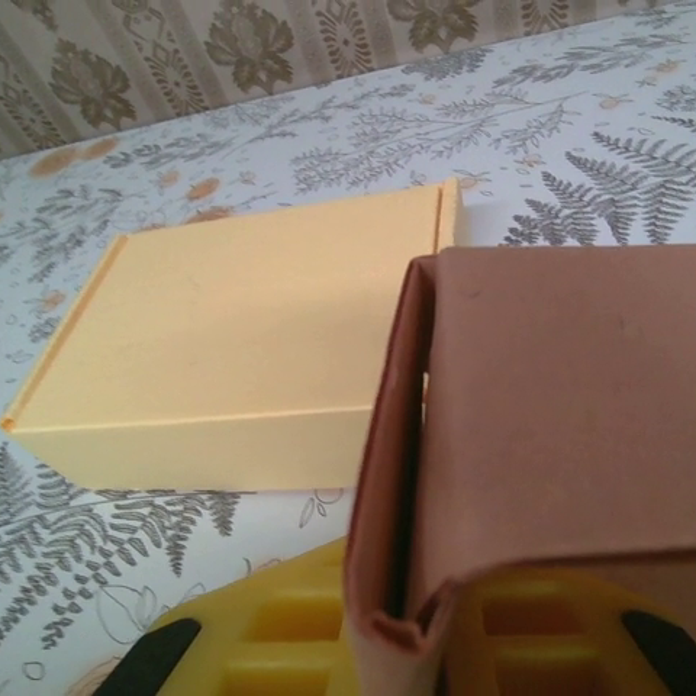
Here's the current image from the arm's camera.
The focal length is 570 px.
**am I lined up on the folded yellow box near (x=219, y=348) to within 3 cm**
no

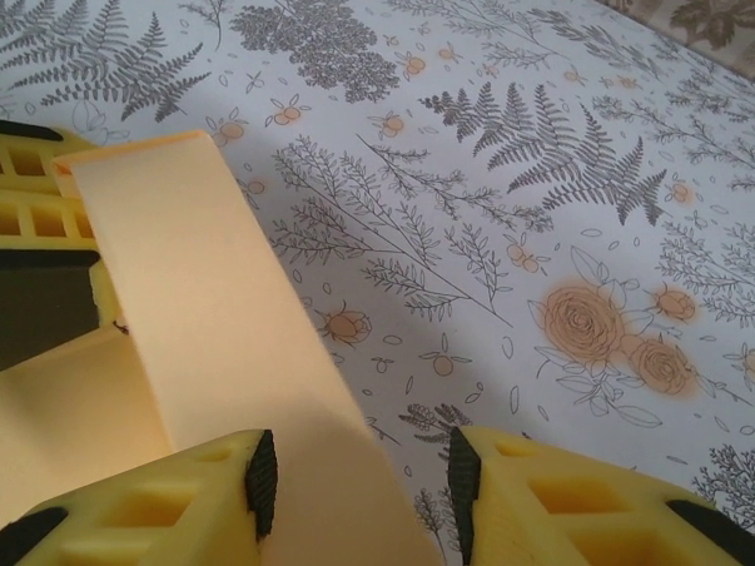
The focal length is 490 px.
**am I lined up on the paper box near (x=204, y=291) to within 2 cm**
no

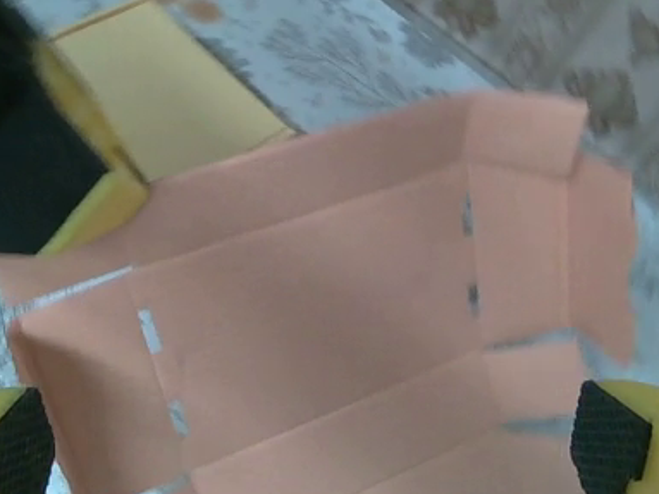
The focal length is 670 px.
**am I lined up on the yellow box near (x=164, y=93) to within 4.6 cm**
no

